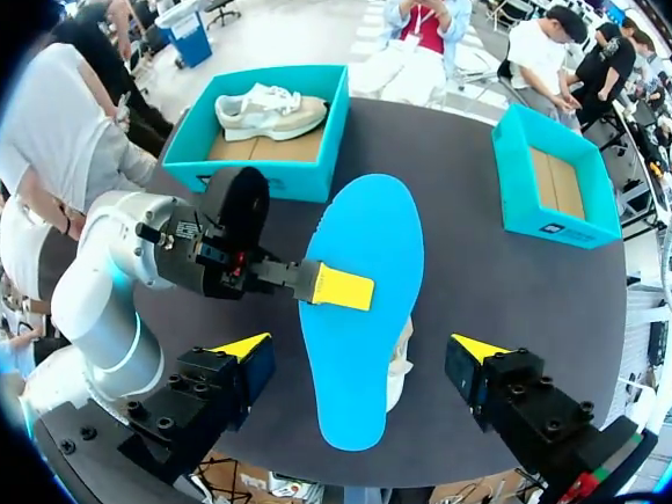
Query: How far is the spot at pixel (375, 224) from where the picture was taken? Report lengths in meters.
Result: about 0.180 m
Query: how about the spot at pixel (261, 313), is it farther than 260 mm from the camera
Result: yes
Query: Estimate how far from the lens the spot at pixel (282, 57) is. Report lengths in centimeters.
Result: about 177.0 cm
